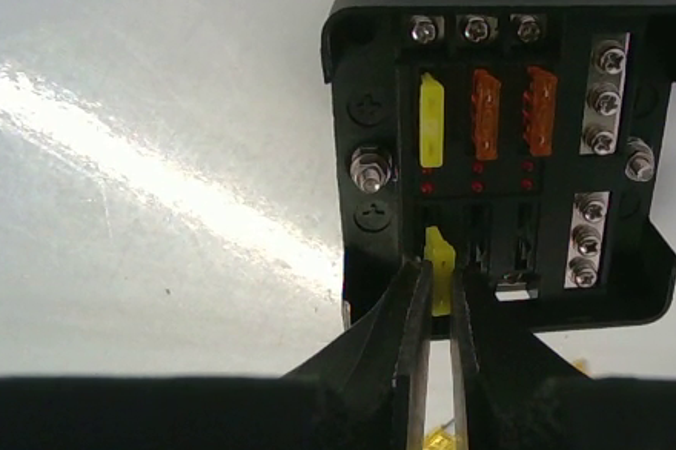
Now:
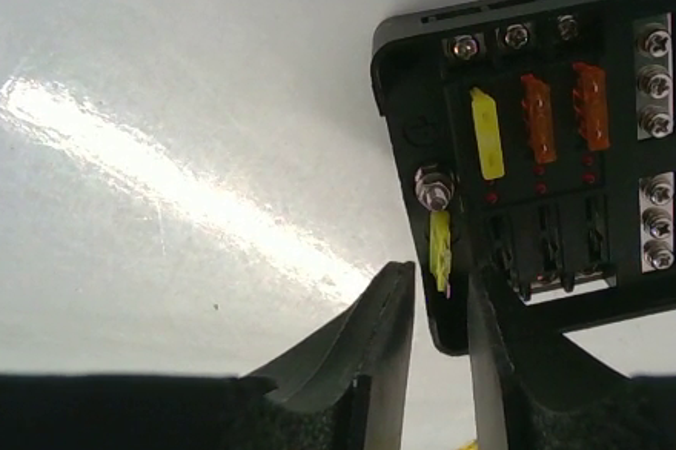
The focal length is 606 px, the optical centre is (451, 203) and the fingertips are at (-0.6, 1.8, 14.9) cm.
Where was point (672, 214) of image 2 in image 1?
[601, 233]
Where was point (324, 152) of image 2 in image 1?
[271, 130]
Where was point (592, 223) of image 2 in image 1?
[522, 230]
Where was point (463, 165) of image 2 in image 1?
[402, 150]
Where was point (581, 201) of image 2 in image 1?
[515, 206]
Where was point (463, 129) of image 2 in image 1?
[408, 113]
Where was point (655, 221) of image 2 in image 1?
[584, 239]
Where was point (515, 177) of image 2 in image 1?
[453, 170]
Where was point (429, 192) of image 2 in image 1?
[363, 173]
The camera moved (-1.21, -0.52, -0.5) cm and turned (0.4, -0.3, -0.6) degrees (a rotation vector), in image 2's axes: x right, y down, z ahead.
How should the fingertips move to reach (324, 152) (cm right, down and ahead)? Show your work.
Same point in image 1: (271, 130)
Lens distortion: small
With the camera's turn undone = (271, 130) rotated by (-0.4, 0.3, 0.6) degrees = (275, 133)
Parallax in x = 275 − 324 = -49 px
Pixels from centre = 275 − 451 = -176 px
Depth = (focal length × move right − pixels from centre × move ahead) / parallax = (606 × (-1.21) − (-176) × (-0.5)) / (-49) = (-733.26 − 88) / (-49) = -821.26 / (-49) = 16.8 cm
Right of the camera = (x − centre x) × depth / focal length = (324 − 451) × 16.8 / 606 = -3.5 cm
Down from the camera = (y − centre y) × depth / focal length = (152 − 203) × 16.8 / 606 = -1.4 cm
Offset = (right, down, depth) − fingertips = (-3.5, -1.4, 16.8) − (-0.6, 1.8, 14.9) = (-2.9, -3.2, 1.9) cm
Between the fingers? no
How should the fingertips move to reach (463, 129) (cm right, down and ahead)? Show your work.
Same point in image 1: (408, 113)
Lens distortion: small
With the camera's turn undone = (408, 113) rotated by (-0.4, 0.3, 0.6) degrees = (412, 117)
Parallax in x = 412 − 463 = -51 px
Pixels from centre = 412 − 451 = -39 px
Depth = (focal length × move right − pixels from centre × move ahead) / parallax = (606 × (-1.21) − (-39) × (-0.5)) / (-51) = (-733.26 − 19.5) / (-51) = -752.76 / (-51) = 14.8 cm
Right of the camera = (x − centre x) × depth / focal length = (463 − 451) × 14.8 / 606 = 0.3 cm
Down from the camera = (y − centre y) × depth / focal length = (129 − 203) × 14.8 / 606 = -1.8 cm
Offset = (right, down, depth) − fingertips = (0.3, -1.8, 14.8) − (-0.6, 1.8, 14.9) = (0.9, -3.6, -0.1) cm
Between the fingers? no
